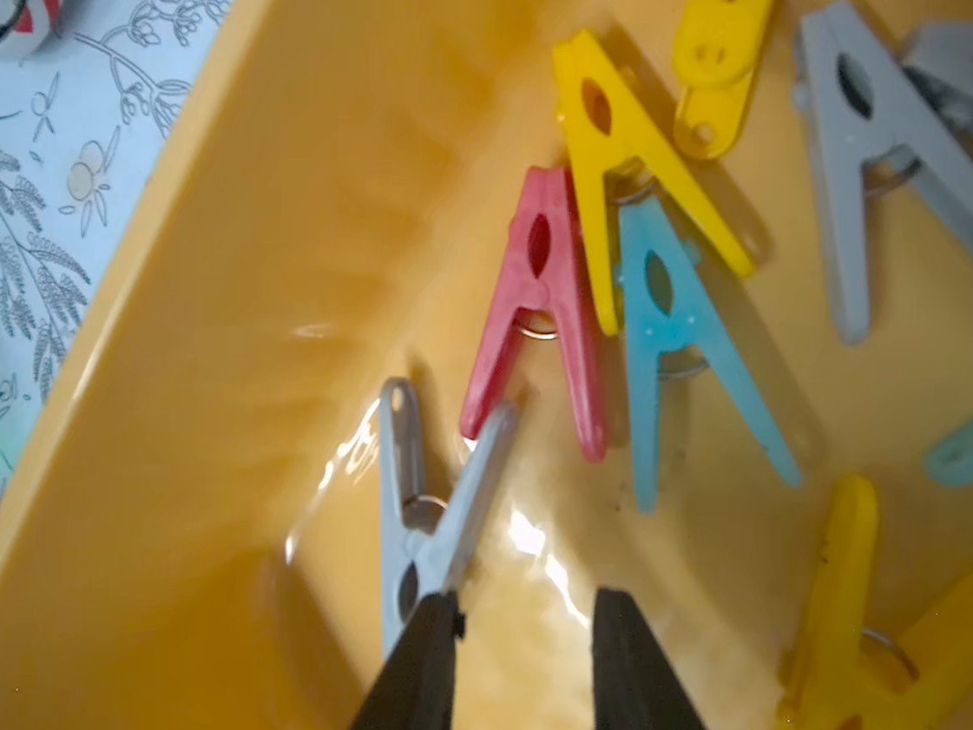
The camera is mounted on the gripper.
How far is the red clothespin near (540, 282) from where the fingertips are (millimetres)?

57 millimetres

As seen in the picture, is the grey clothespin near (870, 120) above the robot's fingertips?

Yes

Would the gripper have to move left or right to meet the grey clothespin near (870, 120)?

Right

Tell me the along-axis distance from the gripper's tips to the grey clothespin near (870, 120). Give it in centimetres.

4.3 centimetres

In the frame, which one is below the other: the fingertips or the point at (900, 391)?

The fingertips

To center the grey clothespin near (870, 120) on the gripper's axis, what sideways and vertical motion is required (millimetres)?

60 millimetres to the right, 67 millimetres up

